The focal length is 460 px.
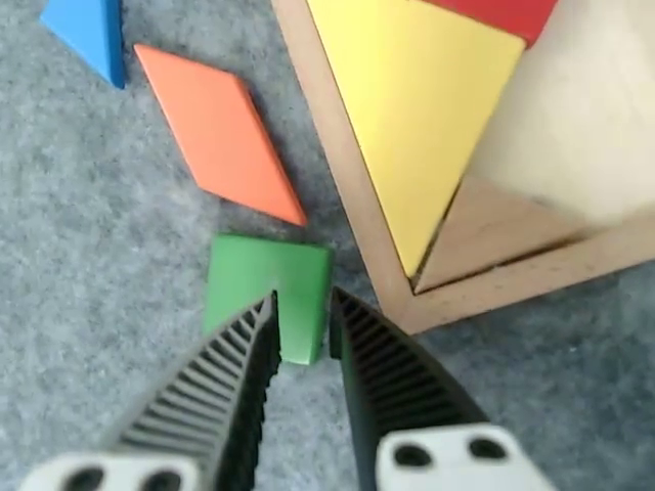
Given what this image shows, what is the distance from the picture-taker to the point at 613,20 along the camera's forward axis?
4.81 inches

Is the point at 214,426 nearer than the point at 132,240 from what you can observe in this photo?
Yes

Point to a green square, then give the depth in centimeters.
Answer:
(247, 277), 13.6 centimeters

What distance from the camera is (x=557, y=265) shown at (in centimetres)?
12.3

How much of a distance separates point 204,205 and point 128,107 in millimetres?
41

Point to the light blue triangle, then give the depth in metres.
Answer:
(93, 30), 0.143 metres

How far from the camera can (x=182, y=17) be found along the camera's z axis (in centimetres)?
14.7

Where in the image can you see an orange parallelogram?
[221,133]

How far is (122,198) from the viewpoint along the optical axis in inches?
6.05

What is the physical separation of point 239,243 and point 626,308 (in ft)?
0.363

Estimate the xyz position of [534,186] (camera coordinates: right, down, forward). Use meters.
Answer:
(0.057, -0.017, 0.128)

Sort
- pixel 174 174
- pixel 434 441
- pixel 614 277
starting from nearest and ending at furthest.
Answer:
pixel 434 441 → pixel 614 277 → pixel 174 174

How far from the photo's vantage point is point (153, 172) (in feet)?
0.496

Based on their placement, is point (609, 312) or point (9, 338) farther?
point (9, 338)

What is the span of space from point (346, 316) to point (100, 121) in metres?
0.106

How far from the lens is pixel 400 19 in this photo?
4.97 inches

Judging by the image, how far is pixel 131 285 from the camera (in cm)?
15.5

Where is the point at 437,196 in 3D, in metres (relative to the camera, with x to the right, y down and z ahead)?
(0.030, -0.014, 0.127)

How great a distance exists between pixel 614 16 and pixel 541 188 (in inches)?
1.91

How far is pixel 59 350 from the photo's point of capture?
162mm
